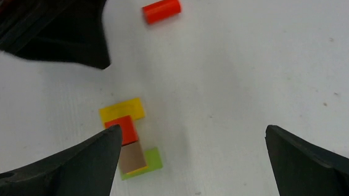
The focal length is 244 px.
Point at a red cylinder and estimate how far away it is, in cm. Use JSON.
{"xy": [161, 9], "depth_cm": 32.5}
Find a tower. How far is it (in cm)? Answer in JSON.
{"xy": [129, 142], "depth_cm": 22.4}
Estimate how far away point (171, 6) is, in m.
0.327
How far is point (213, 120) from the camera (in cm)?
32.7
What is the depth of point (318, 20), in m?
0.383
